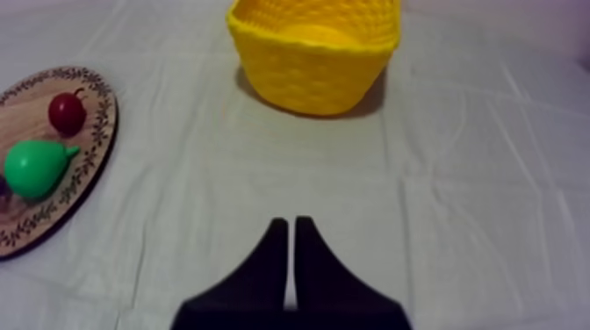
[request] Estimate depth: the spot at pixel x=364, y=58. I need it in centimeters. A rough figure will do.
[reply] About 30 centimeters.
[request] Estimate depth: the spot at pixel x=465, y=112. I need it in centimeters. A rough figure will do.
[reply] About 41 centimeters.
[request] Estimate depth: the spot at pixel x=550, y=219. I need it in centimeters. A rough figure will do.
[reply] About 32 centimeters.
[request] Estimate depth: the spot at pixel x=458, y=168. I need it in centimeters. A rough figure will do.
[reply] About 36 centimeters.
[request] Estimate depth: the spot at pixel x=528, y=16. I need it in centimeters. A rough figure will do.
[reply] About 52 centimeters.
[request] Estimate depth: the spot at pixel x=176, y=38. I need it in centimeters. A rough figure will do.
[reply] About 46 centimeters.
